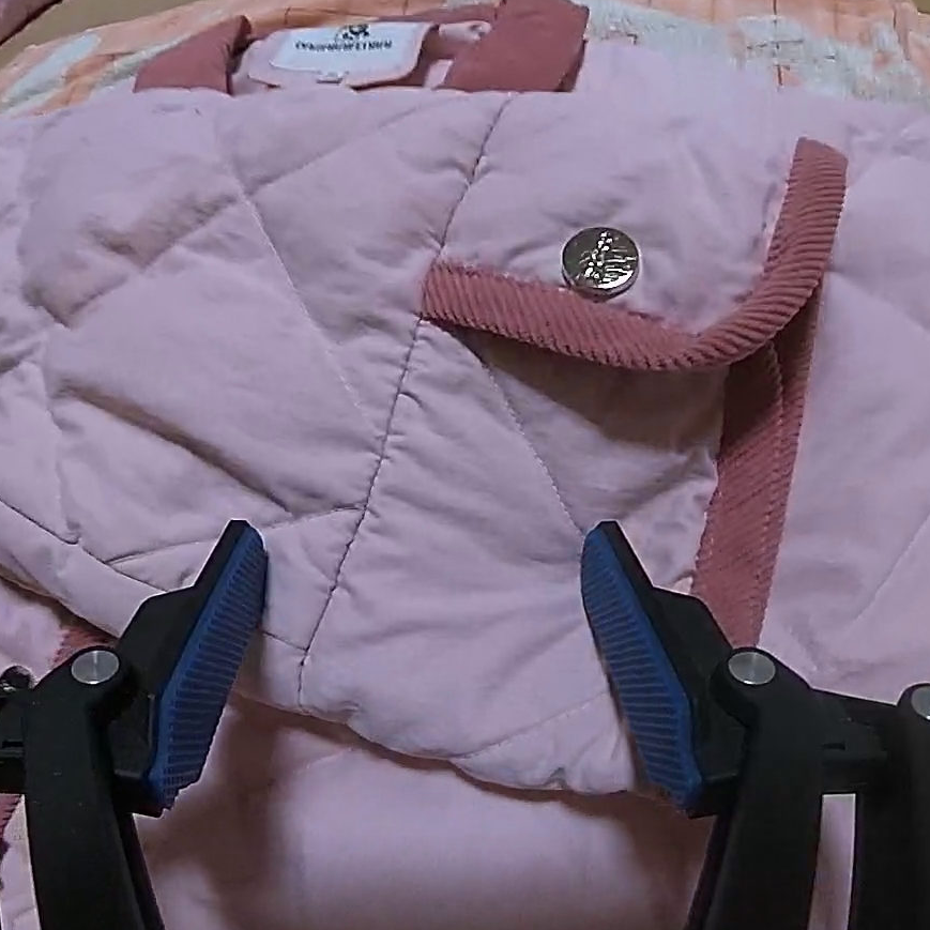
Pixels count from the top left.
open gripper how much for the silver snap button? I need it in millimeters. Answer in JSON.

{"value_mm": 15}

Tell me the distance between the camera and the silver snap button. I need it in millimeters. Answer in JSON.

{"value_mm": 116}

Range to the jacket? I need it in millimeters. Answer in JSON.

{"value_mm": 140}

